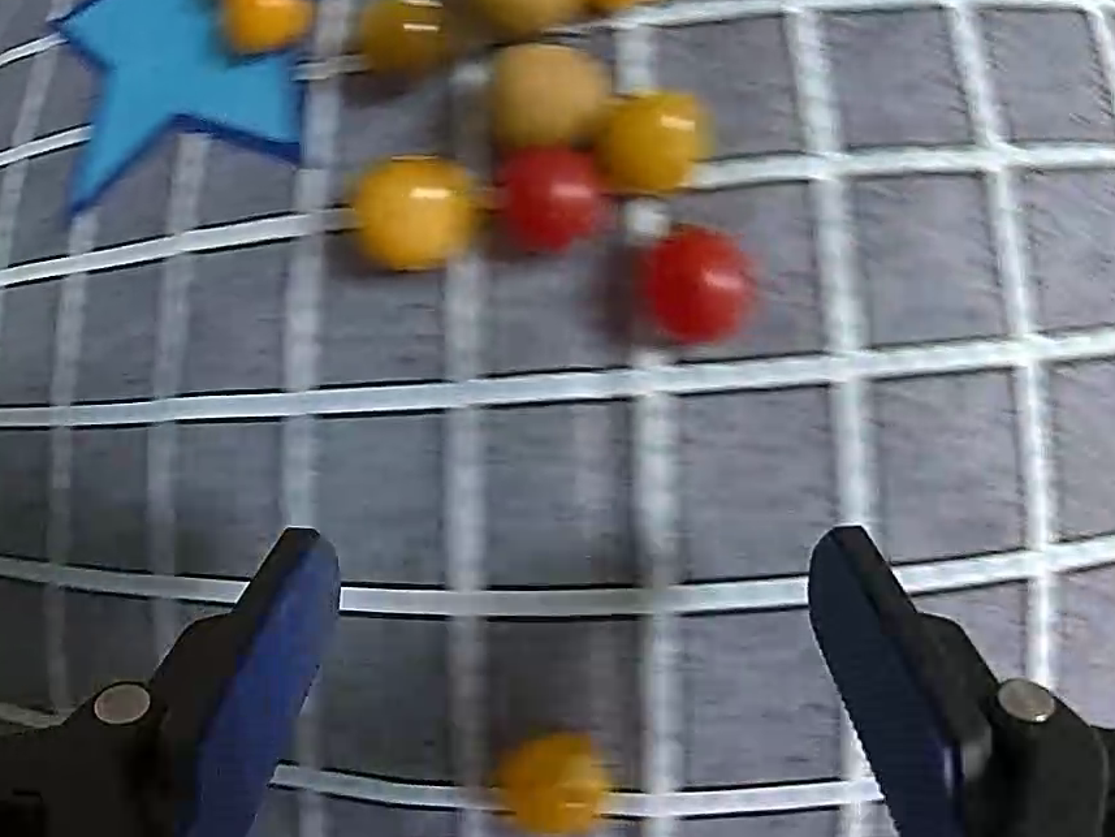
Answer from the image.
the red cherry tomato at column 695, row 272 - width (cm): 2.1
